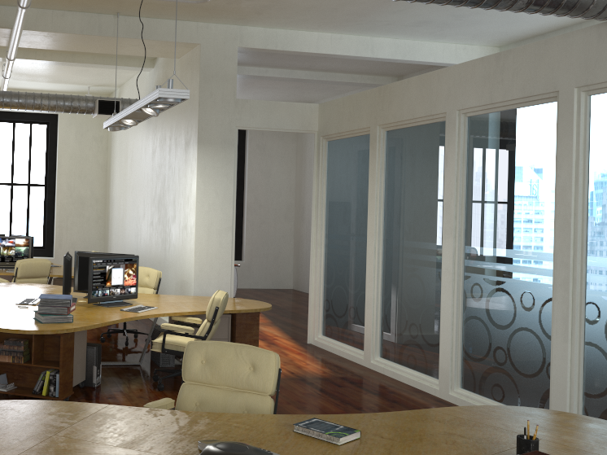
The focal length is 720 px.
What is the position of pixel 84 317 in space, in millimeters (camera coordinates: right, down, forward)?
(-2143, 907, 6961)

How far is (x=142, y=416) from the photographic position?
3802 millimetres

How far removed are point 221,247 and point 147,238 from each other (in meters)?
2.75

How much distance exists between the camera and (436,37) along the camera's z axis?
11.1 metres

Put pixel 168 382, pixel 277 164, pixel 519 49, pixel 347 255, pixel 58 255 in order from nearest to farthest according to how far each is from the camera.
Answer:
pixel 519 49, pixel 168 382, pixel 347 255, pixel 58 255, pixel 277 164

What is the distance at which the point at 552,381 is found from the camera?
22.2 ft

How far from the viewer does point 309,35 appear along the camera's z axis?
10519mm

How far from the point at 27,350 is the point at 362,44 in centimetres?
677

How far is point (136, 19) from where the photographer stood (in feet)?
30.9

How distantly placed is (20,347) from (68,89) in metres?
10.1

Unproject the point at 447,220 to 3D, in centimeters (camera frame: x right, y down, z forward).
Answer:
(142, -8, 801)

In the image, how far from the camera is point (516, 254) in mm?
7267

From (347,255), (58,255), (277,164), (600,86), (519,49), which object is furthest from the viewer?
(277,164)

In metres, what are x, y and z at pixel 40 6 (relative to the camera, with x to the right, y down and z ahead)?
(-3.33, -2.87, 8.78)

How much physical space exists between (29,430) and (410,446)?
72.9 inches

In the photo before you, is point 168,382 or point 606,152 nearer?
point 606,152

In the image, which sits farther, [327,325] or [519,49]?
[327,325]

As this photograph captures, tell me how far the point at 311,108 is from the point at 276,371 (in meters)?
6.57

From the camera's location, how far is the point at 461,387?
7.91 m

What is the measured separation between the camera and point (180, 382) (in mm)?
7726

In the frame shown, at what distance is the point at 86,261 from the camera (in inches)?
333

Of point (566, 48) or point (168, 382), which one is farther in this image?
point (168, 382)

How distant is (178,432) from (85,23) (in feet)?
23.1
